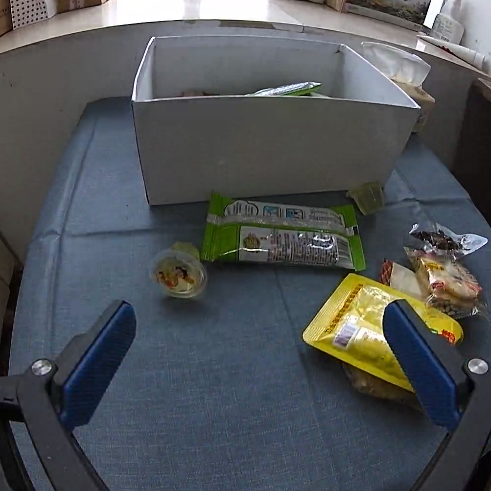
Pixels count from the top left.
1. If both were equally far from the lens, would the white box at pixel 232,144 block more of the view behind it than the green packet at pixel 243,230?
Yes
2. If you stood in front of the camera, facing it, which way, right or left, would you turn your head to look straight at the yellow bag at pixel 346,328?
Left
